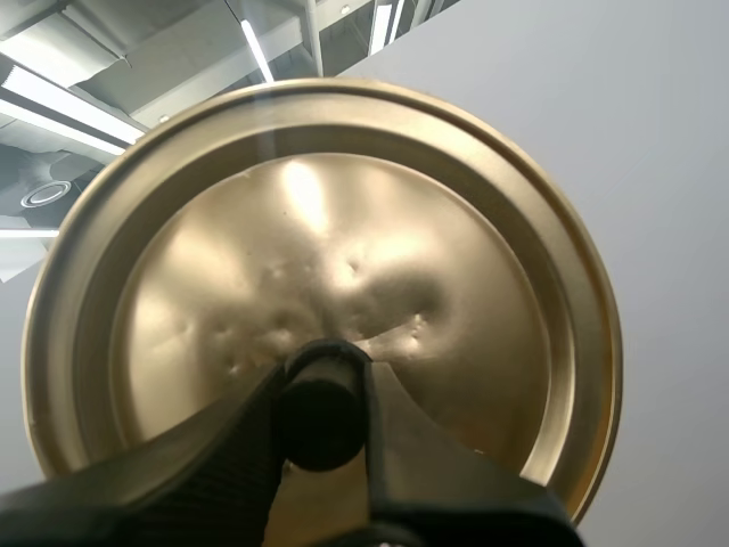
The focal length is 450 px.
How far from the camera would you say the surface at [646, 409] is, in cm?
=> 36.3 centimeters
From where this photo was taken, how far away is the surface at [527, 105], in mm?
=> 354 millimeters
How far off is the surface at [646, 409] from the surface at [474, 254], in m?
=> 0.301 meters
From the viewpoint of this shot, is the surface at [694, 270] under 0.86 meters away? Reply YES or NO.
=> YES
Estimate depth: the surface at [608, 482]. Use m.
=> 0.366 meters
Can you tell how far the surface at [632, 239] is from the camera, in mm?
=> 354 millimeters
